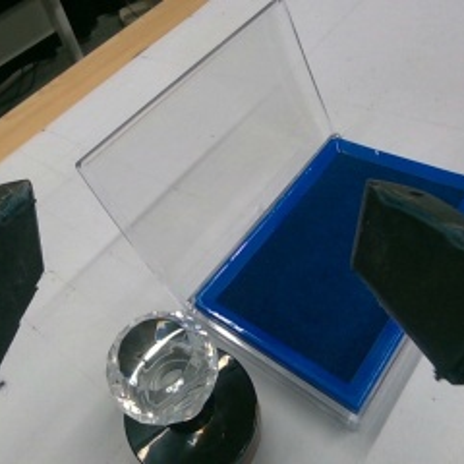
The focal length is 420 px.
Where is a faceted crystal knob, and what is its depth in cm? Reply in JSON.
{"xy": [163, 362], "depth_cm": 12.4}
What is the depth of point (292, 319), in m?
0.181
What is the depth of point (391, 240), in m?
0.090
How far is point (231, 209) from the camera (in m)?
0.211
